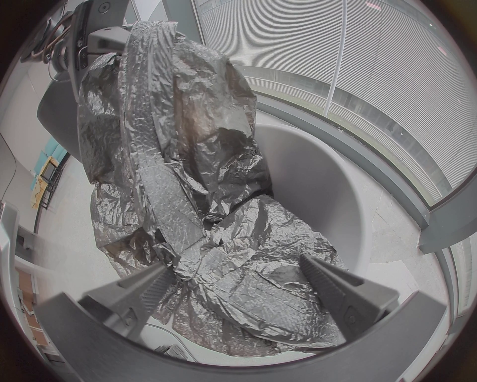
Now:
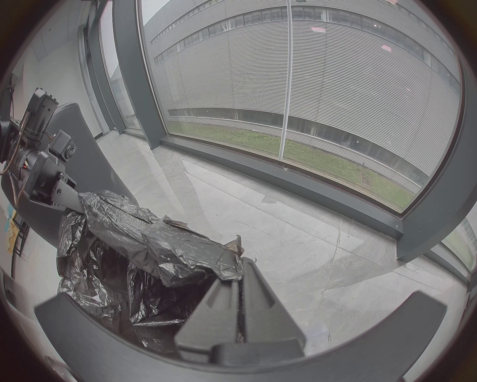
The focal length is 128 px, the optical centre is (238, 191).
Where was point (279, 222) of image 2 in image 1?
hidden
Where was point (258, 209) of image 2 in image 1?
hidden
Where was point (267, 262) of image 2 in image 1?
hidden
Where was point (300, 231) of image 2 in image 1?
hidden
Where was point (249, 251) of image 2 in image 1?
hidden
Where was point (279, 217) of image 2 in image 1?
hidden
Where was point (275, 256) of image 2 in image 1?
hidden
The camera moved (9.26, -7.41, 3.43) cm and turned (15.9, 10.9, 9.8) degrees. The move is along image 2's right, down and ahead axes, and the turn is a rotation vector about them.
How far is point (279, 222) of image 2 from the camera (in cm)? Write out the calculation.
Same point in image 1: hidden, so can't triangulate
Depth ≈ 35.5 cm
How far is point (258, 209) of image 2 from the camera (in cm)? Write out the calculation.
Same point in image 1: hidden, so can't triangulate
Depth ≈ 39.2 cm
